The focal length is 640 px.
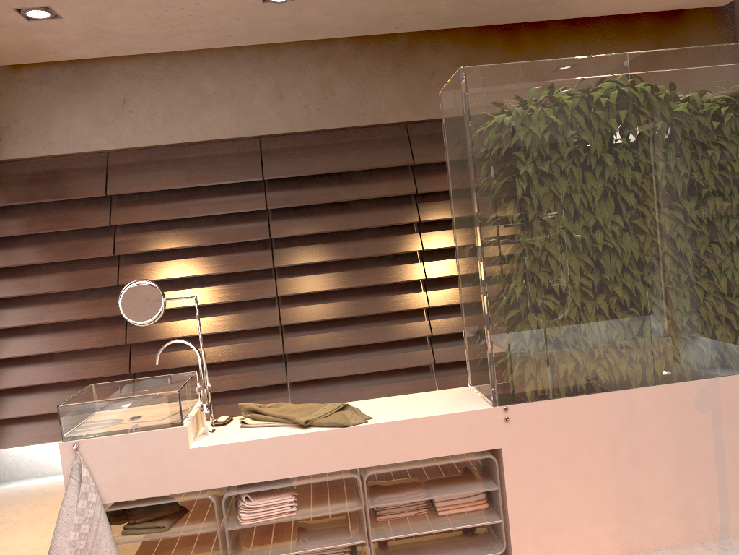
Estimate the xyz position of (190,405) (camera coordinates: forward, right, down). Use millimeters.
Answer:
(2337, -655, 465)

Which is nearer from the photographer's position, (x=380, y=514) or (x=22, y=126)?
(x=380, y=514)

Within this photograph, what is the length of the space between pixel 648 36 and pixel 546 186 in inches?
110

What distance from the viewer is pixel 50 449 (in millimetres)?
4233

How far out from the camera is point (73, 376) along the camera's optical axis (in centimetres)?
406

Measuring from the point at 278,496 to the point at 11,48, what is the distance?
2871 millimetres

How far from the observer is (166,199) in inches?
162

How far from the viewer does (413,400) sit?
2.51 meters

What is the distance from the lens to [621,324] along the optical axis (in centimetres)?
231

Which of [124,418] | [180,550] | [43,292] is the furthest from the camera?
[43,292]

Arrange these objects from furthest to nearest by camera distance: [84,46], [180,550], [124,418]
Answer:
[84,46] → [180,550] → [124,418]

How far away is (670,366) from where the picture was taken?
7.67 ft

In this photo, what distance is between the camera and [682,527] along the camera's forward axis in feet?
7.79

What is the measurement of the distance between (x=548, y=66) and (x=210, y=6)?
184 cm

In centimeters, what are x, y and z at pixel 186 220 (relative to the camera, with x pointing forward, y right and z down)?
(416, -119, -37)

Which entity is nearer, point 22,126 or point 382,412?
point 382,412

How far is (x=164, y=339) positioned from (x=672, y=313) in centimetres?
301

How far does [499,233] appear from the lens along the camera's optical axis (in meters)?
2.26

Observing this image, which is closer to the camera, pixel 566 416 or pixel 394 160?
pixel 566 416

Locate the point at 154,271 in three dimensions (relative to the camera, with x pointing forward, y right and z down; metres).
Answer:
(4.09, -1.38, -0.04)

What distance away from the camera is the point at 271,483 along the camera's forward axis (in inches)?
89.2

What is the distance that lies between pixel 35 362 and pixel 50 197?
3.47 ft

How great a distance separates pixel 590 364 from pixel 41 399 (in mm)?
3422
